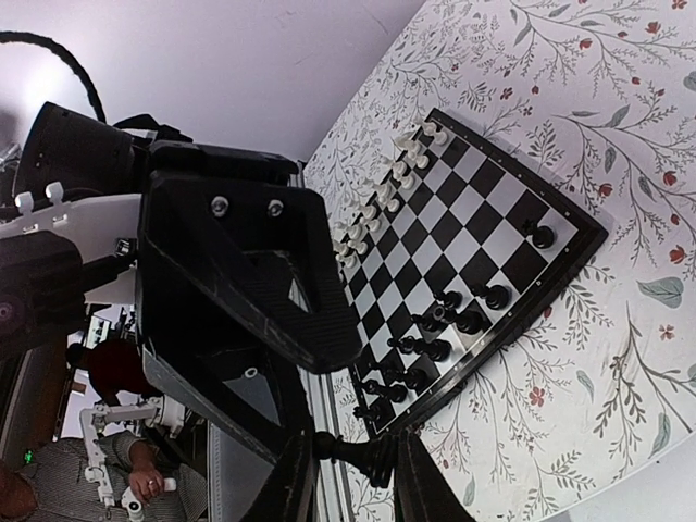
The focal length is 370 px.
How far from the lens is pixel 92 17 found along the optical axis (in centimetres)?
51.6

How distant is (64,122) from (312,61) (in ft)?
2.188

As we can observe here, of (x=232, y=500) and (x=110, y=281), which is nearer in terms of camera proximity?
(x=110, y=281)

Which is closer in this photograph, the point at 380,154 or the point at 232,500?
the point at 380,154

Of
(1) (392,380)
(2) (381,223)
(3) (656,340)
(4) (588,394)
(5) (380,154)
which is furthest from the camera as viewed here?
(5) (380,154)

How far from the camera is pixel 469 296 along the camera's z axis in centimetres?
29.6

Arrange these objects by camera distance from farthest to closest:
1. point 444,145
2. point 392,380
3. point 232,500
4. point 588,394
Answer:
point 232,500 > point 444,145 > point 392,380 > point 588,394

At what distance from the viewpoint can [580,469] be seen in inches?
7.10

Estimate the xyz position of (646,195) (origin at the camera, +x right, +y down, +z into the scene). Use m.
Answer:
(0.206, -0.044, 0.199)

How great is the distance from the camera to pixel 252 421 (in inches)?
4.33

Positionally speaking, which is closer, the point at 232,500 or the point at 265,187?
the point at 265,187

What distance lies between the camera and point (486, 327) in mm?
271

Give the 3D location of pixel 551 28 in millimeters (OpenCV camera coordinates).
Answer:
(219, -249, 308)

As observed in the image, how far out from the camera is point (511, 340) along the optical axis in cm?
26.0

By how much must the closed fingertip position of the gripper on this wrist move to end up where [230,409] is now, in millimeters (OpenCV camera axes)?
(-41, -2, 18)

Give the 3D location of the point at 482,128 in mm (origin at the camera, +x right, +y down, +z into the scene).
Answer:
(143, -139, 366)

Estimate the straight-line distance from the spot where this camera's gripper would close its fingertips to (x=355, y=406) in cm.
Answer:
32.5

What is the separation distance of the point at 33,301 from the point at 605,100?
1.254 feet

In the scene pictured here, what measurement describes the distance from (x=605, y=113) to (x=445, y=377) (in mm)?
258

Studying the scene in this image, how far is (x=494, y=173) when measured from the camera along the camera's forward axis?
312 mm

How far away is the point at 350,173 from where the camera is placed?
0.602 meters

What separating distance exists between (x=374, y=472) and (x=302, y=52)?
30.81 inches

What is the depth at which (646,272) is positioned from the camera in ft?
0.615

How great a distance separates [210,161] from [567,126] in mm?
292

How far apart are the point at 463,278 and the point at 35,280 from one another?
294 millimetres

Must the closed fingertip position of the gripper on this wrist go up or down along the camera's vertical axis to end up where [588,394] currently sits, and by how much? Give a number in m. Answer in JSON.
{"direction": "down", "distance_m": 0.037}

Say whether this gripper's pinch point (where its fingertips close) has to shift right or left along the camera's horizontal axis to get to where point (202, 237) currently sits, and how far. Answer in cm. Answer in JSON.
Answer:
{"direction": "left", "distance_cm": 4.2}
